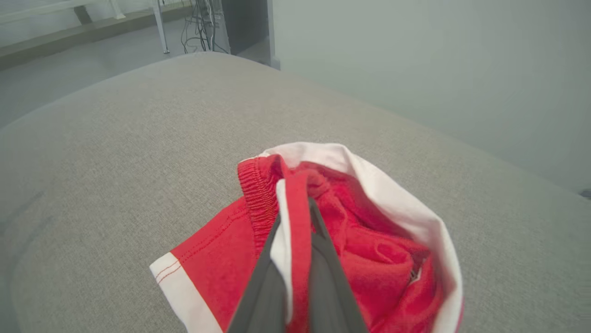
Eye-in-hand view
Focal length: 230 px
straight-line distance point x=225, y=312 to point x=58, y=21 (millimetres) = 2787
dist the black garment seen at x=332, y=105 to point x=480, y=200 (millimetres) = No black garment in this image.
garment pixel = x=369, y=241
